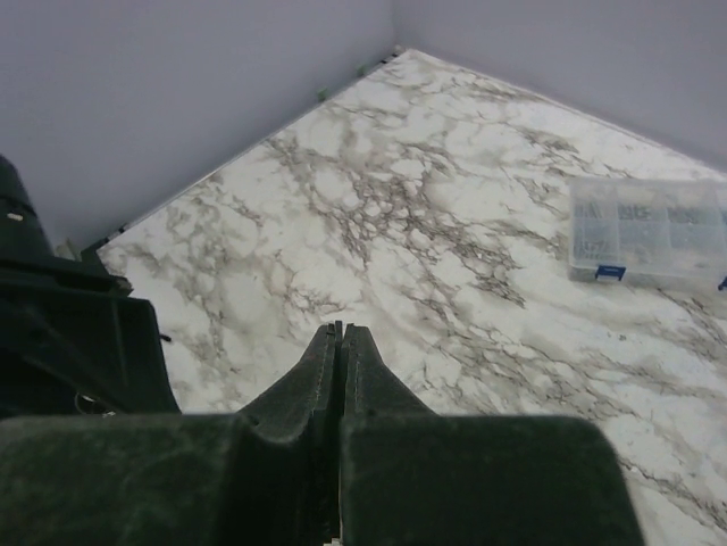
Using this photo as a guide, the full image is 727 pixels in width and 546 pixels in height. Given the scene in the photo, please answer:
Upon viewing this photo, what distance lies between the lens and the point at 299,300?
0.581m

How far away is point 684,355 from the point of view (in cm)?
44.6

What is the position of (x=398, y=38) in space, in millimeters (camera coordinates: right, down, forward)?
(66, -504, 937)

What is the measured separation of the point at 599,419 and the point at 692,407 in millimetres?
85

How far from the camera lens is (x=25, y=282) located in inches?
7.70

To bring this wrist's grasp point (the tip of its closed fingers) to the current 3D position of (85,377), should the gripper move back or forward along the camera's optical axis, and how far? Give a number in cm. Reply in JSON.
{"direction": "forward", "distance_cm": 5.3}

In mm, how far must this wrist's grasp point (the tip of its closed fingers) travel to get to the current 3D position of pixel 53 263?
167

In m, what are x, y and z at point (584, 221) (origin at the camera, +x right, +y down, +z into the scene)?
(0.253, -0.064, 0.515)

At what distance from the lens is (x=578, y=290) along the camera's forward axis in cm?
51.1

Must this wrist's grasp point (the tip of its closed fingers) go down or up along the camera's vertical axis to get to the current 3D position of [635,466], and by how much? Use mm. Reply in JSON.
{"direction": "down", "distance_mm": 153}

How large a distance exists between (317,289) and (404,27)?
627mm

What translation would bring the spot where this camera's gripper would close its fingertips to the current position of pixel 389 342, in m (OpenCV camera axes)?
(0.032, 0.058, 0.372)

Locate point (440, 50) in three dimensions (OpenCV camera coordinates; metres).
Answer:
(0.143, -0.440, 0.863)

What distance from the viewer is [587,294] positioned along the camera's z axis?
50.6 centimetres

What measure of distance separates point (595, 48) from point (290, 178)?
488mm

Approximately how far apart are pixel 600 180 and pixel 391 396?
565 millimetres

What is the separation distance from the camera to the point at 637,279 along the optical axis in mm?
501

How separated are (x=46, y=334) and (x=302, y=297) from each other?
0.394m

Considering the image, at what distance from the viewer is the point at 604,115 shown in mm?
669

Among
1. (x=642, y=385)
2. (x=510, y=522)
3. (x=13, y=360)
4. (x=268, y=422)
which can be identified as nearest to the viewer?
(x=510, y=522)

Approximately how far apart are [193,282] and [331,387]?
0.599 m

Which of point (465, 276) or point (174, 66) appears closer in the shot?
point (465, 276)

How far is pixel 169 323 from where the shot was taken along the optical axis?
23.75 inches

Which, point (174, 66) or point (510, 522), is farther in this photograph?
point (174, 66)

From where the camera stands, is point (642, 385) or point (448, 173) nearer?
point (642, 385)

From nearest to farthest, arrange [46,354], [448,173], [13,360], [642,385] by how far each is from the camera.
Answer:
[46,354] < [13,360] < [642,385] < [448,173]

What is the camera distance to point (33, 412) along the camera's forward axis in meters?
0.208
